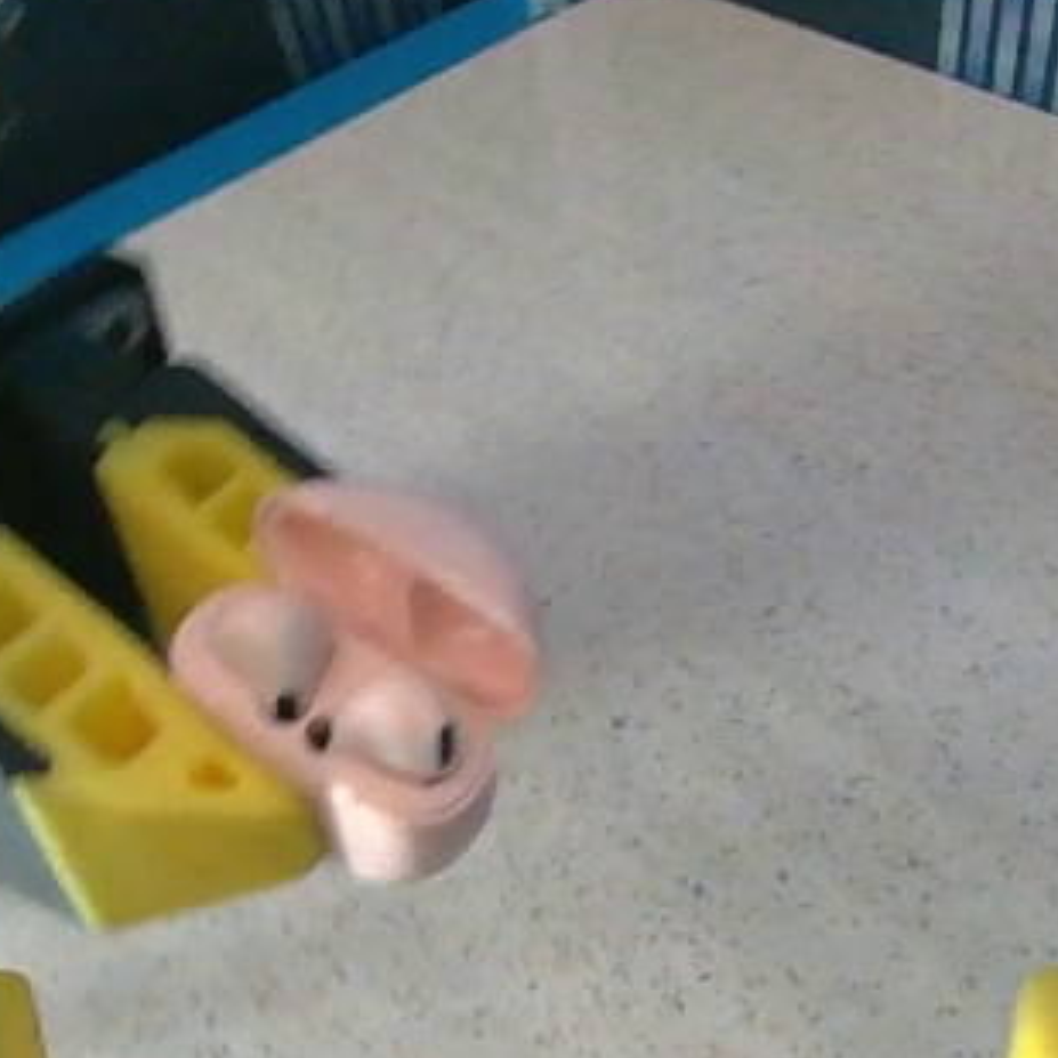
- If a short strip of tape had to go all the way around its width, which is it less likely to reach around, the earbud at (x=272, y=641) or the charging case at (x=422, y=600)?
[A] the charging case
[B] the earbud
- A
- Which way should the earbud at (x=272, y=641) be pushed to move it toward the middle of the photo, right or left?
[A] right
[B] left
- A
